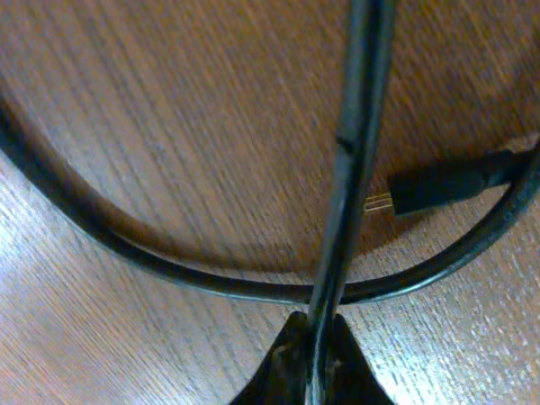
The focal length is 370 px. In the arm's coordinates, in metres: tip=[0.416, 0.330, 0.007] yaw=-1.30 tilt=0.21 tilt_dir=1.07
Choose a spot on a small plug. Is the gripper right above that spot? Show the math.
Small plug: pixel (435, 189)
Going straight down, the gripper lands at: (327, 303)
Gap right in the image ≈ 0.026 m
Gap up in the image ≈ 0.037 m
Image right, in the arm's axes = (cos(yaw), sin(yaw)) = (cos(-1.30), sin(-1.30)) = (0.267, -0.964)
Image up, in the arm's axes = (-sin(yaw), cos(yaw)) = (0.964, 0.267)
Move = gap right × image right + gap up × image up = 0.026 × (0.267, -0.964) + 0.037 × (0.964, 0.267) = (0.043, -0.015) m
Target = tip + move = (0.416, 0.330) + (0.043, -0.015) = (0.459, 0.315) m
Length of the move = √(0.043² + (-0.015)²) = 0.046 m
Lined up (within 0.02 m)? 0.046 ≥ 0.02, so no
